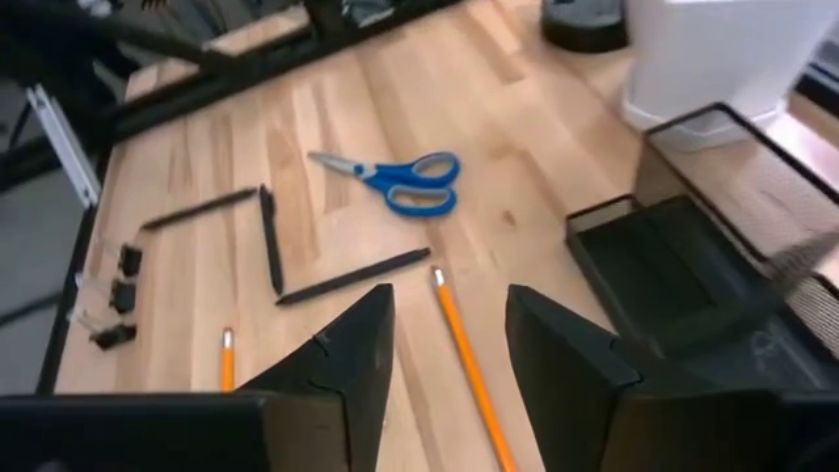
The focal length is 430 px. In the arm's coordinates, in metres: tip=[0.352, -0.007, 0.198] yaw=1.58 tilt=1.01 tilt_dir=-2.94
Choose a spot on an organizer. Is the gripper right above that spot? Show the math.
Organizer: at (700, 251)
Spot straight below the gripper: (528, 443)
Offset right in the picture ≈ 0.138 m
Offset up in the picture ≈ 0.114 m
Picture right, in the arm's axes = (cos(yaw), sin(yaw)) = (cos(1.58), sin(1.58)) = (-0.009, 1.000)
Picture up, in the arm's axes = (-sin(yaw), cos(yaw)) = (-1.000, -0.009)
Move = offset right * picture right + offset up * picture up = 0.138 * (-0.009, 1.000) + 0.114 * (-1.000, -0.009) = (-0.115, 0.137) m
New position = tip + move = (0.352, -0.007) + (-0.115, 0.137) = (0.237, 0.130) m
Length of the move = sqrt((-0.115)^2 + 0.137^2) = 0.179 m
Lined up (within 0.02 m)? 0.179 >= 0.02, so no
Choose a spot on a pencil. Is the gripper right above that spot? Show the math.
Pencil: at (443, 294)
Spot straight below the gripper: (528, 443)
Offset right in the picture ≈ -0.050 m
Offset up in the picture ≈ 0.110 m
Picture right, in the arm's axes = (cos(yaw), sin(yaw)) = (cos(1.58), sin(1.58)) = (-0.009, 1.000)
Picture up, in the arm's axes = (-sin(yaw), cos(yaw)) = (-1.000, -0.009)
Move = offset right * picture right + offset up * picture up = -0.050 * (-0.009, 1.000) + 0.110 * (-1.000, -0.009) = (-0.110, -0.051) m
New position = tip + move = (0.352, -0.007) + (-0.110, -0.051) = (0.242, -0.058) m
Length of the move = sqrt((-0.110)^2 + (-0.051)^2) = 0.121 m
Lined up (within 0.02 m)? 0.121 >= 0.02, so no
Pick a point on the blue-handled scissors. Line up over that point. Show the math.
Blue-handled scissors: at (395, 178)
Spot straight below the gripper: (528, 443)
Offset right in the picture ≈ -0.092 m
Offset up in the picture ≈ 0.240 m
Picture right, in the arm's axes = (cos(yaw), sin(yaw)) = (cos(1.58), sin(1.58)) = (-0.009, 1.000)
Picture up, in the arm's axes = (-sin(yaw), cos(yaw)) = (-1.000, -0.009)
Move = offset right * picture right + offset up * picture up = -0.092 * (-0.009, 1.000) + 0.240 * (-1.000, -0.009) = (-0.239, -0.094) m
New position = tip + move = (0.352, -0.007) + (-0.239, -0.094) = (0.113, -0.101) m
Length of the move = sqrt((-0.239)^2 + (-0.094)^2) = 0.257 m
Lined up already (within 0.02 m)? 0.257 >= 0.02, so no
